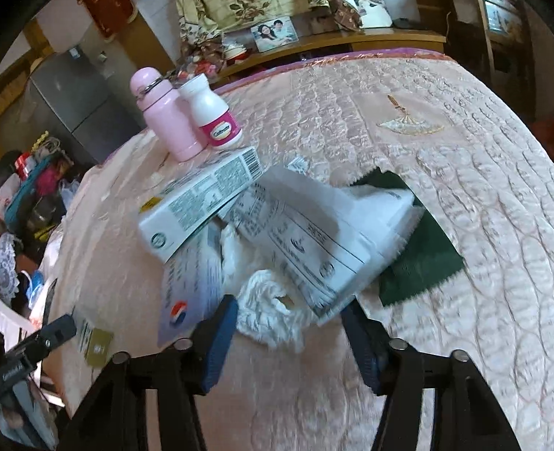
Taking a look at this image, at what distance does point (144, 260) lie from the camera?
0.739 ft

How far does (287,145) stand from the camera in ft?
0.786

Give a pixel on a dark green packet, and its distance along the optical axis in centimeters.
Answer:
(418,258), 9.8 centimeters

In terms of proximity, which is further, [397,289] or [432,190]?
[432,190]

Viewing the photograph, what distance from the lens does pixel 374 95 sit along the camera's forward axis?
25.3 cm

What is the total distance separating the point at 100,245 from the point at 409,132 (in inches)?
19.04

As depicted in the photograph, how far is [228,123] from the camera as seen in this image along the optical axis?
0.890 feet

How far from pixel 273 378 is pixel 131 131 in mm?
2102

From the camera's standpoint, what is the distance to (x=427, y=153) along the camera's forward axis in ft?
0.534

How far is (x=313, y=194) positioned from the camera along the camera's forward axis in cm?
10.8

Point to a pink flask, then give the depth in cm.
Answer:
[166,118], 26.5 cm

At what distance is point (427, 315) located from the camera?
0.321 feet

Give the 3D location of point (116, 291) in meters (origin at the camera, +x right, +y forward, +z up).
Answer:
(-0.200, 0.219, -0.077)

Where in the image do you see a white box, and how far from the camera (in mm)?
[199,199], 156 mm

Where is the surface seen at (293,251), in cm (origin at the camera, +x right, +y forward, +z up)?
(0.8, 11.3, -1.3)

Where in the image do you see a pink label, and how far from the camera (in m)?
[222, 131], 0.272 m

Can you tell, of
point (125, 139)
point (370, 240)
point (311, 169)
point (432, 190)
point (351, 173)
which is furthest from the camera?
point (125, 139)

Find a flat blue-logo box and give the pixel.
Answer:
[191,287]

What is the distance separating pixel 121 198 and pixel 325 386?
46.3 centimetres

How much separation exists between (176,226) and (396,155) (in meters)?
0.188

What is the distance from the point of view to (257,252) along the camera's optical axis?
145 mm

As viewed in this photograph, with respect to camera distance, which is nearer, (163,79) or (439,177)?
(439,177)

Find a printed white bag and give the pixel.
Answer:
(319, 236)
